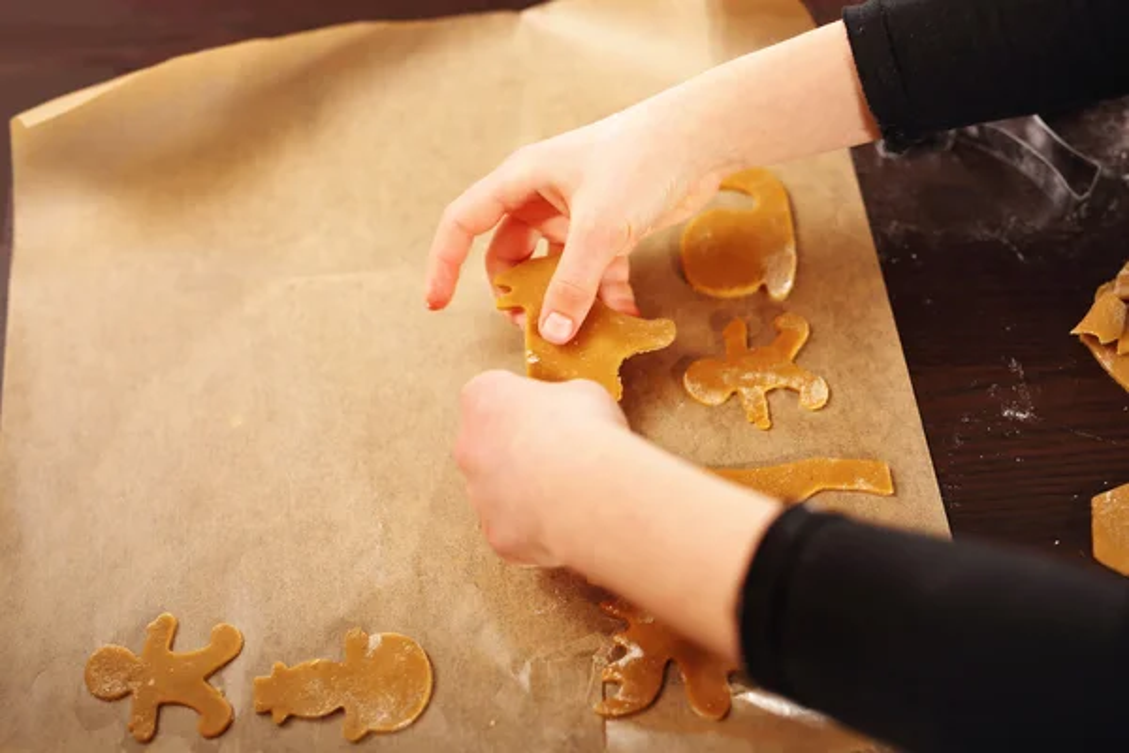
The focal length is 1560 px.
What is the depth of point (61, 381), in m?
0.759
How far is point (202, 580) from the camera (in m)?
0.692
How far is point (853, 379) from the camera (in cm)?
72.2
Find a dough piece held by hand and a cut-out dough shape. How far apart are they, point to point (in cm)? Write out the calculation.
Dough piece held by hand: at (588, 341), depth ≈ 70.0 cm
Cut-out dough shape: at (352, 686), depth ≈ 65.4 cm
Gap across the image ≈ 17.7 cm
Depth gap = 70.0 - 65.4 = 4.6 cm
Distance = √(gap across the image² + depth gap²) = √(17.7² + 4.6²) = 18.3 cm
